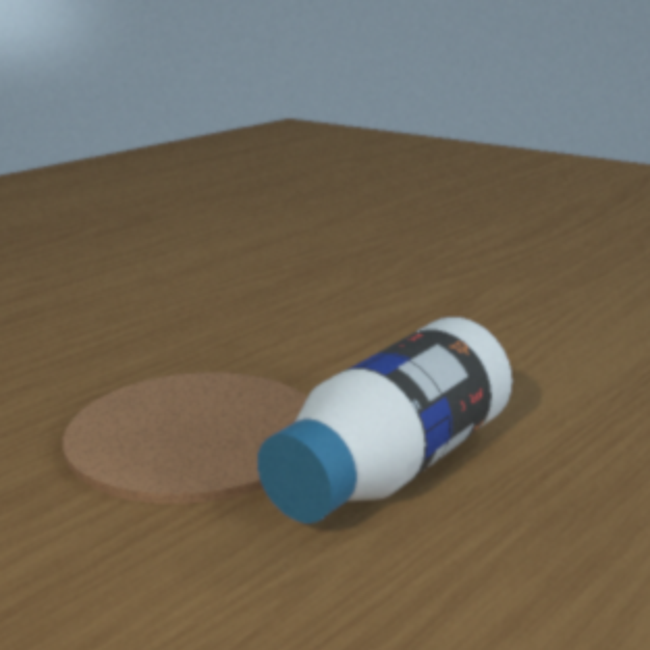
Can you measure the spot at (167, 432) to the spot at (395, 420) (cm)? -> 10.2
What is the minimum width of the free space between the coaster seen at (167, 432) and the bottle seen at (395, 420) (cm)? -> 1.0
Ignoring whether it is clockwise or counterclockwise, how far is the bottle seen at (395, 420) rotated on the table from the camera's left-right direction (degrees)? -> 52
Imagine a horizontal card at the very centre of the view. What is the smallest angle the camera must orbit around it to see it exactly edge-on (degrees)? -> 21
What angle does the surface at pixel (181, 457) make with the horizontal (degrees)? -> 0
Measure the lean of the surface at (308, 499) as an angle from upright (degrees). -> 0
